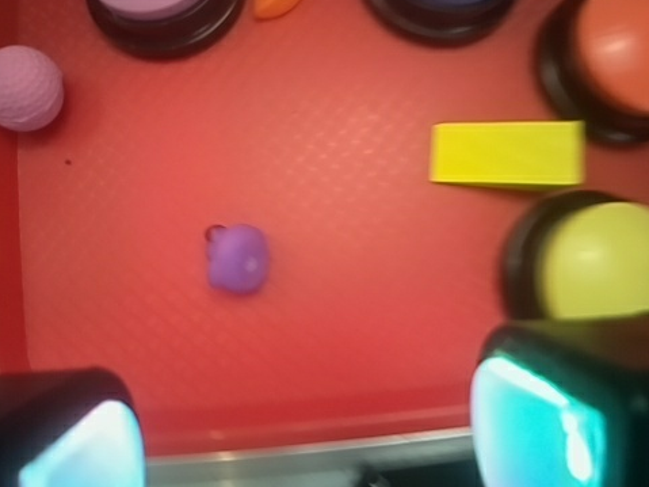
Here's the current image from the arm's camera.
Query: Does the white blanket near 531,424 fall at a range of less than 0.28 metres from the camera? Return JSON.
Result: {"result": null}
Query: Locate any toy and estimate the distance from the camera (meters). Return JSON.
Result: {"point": [236, 258], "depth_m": 0.200}
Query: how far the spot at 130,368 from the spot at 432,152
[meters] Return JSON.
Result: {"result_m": 0.187}
